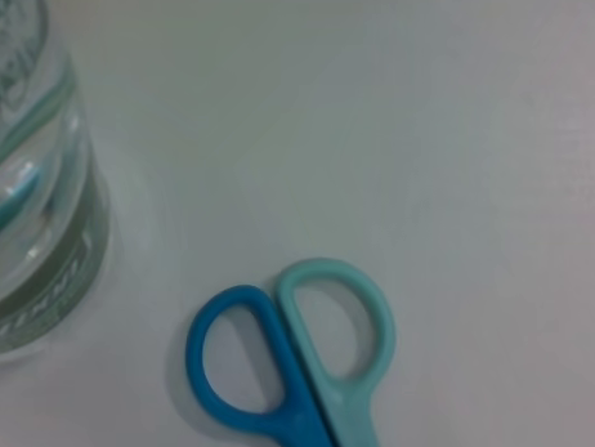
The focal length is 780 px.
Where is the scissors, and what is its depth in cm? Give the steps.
Pixel: (322, 418)
Edge pixels: (186, 357), (392, 357)
Size in the image = 392 - 186 = 206 px
True size ≈ 5.2 cm
Depth = focal length * true size / size in the image = 780 * 5.2 / 206 = 19.7 cm
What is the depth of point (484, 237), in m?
0.21
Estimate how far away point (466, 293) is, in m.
0.21
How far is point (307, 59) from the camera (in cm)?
22.8
